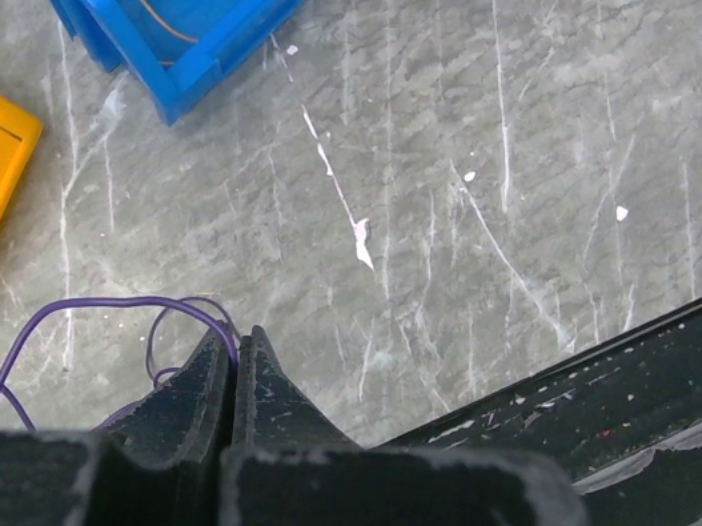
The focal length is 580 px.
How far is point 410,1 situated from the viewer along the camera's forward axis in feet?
1.302

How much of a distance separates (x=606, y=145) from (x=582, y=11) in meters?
0.096

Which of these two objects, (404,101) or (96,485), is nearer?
(96,485)

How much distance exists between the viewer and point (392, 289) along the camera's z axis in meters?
0.375

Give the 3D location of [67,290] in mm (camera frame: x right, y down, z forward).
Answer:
(-173, 17, 331)

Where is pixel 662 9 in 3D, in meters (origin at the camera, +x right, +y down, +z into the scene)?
(0.215, -0.177, 0.436)

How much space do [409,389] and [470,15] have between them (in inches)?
9.99

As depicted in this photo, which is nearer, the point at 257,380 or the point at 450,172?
the point at 257,380

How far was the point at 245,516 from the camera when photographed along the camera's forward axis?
0.103 feet

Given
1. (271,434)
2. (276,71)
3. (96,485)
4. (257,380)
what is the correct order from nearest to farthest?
(96,485) < (271,434) < (257,380) < (276,71)

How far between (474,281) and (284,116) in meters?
0.163

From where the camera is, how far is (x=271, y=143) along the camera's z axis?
0.367 m

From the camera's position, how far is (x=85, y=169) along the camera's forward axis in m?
0.340

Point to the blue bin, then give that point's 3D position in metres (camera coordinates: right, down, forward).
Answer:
(143, 57), at (-0.103, -0.102, 0.273)

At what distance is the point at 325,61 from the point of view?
1.247 feet

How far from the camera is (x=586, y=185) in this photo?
41.0 cm

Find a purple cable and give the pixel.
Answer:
[89,302]

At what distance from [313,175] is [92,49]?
0.497ft

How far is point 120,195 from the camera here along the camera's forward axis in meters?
0.343
